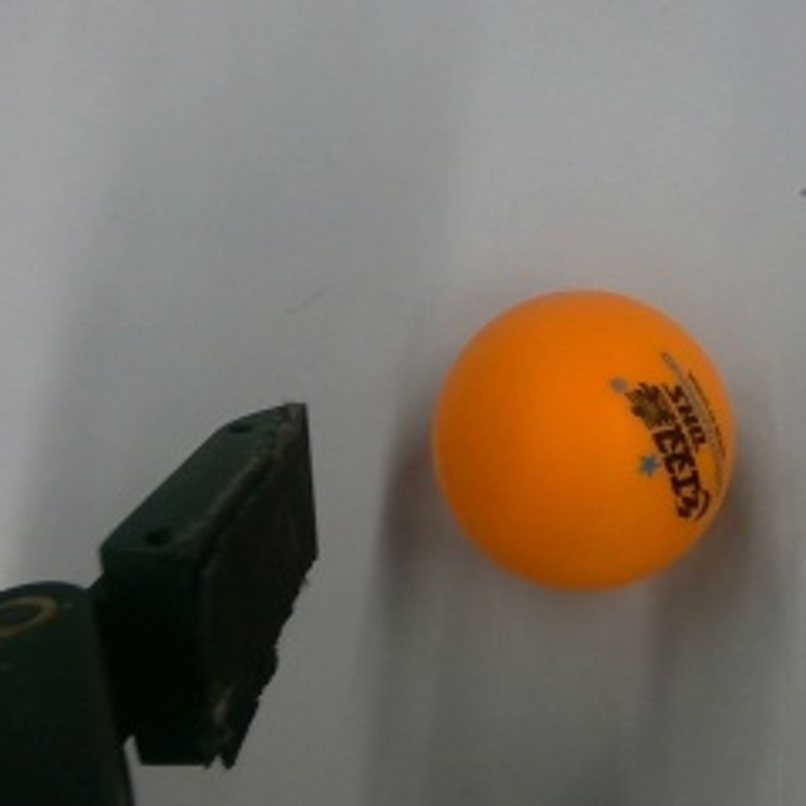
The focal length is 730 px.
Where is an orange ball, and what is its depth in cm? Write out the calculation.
Position in the image: (589, 441)
Edges: (434, 441), (733, 441)
Size in pixels = 733 - 434 = 299 px
Real size ≈ 3.7 cm
Depth = focal length · real size / size in pixels = 730 · 3.7 / 299 = 9.0 cm
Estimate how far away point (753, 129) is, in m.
0.126
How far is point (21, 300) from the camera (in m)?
0.136
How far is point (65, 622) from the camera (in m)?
0.061
